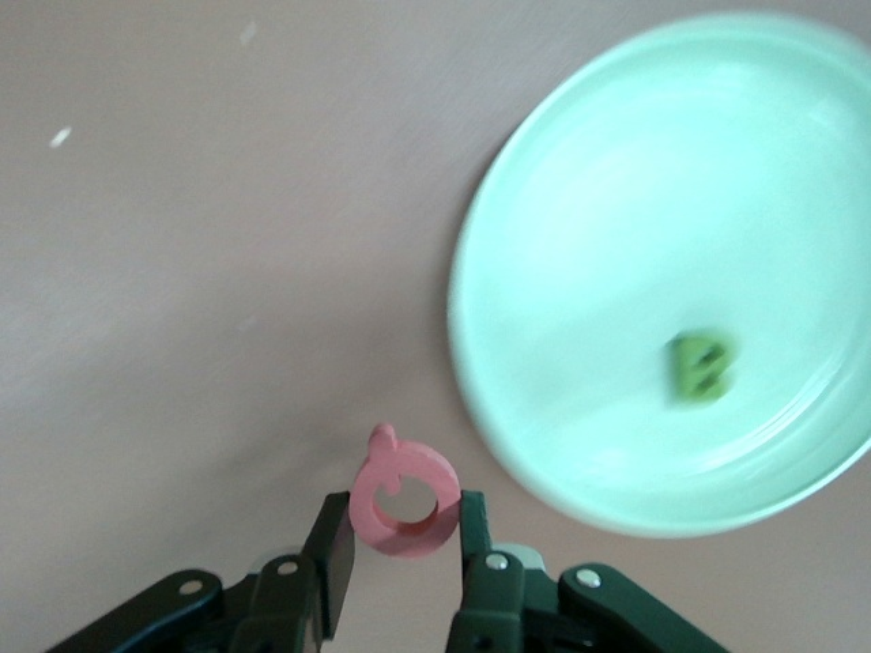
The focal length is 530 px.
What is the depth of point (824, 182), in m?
0.216
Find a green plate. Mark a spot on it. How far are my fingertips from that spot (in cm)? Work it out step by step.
Where the fingertips would meet: pixel (403, 520), depth: about 16.4 cm
Green plate: pixel (613, 204), depth: about 21.4 cm
Forward = object depth - fingertip depth = 21.4 - 16.4 = 5.0 cm
Right of the fingertips: about 8.2 cm
Down from the fingertips: about -11.0 cm
Straight-line distance = sqrt(forward^2 + right^2 + down^2) = sqrt(5.0^2 + 8.2^2 + (-11.0)^2) = 14.6 cm
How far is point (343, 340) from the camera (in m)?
0.221
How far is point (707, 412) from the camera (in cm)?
23.5
